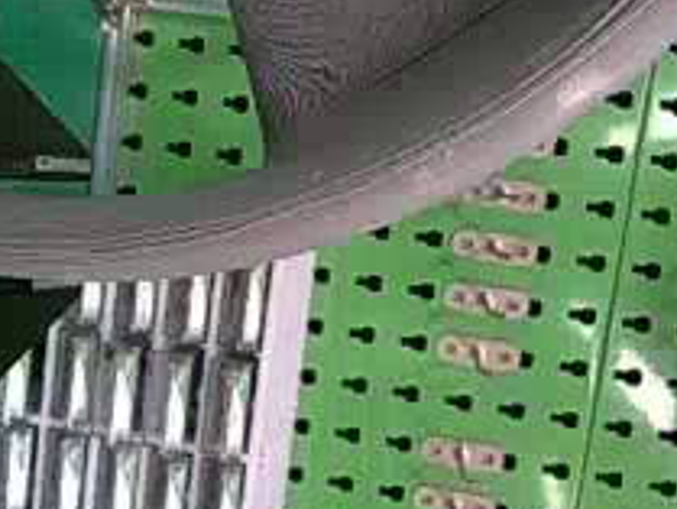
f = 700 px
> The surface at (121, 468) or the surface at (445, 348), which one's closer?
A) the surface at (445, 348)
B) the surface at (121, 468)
B) the surface at (121, 468)
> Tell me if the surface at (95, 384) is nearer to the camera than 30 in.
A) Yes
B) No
A) Yes
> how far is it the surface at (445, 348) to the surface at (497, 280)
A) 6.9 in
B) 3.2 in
B) 3.2 in
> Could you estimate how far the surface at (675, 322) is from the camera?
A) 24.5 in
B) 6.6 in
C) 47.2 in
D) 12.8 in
A) 24.5 in
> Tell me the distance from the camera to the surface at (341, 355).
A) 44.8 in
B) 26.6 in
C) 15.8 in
B) 26.6 in
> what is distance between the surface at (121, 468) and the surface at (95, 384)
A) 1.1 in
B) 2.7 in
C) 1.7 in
B) 2.7 in
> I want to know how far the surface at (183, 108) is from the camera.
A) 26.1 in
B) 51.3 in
A) 26.1 in
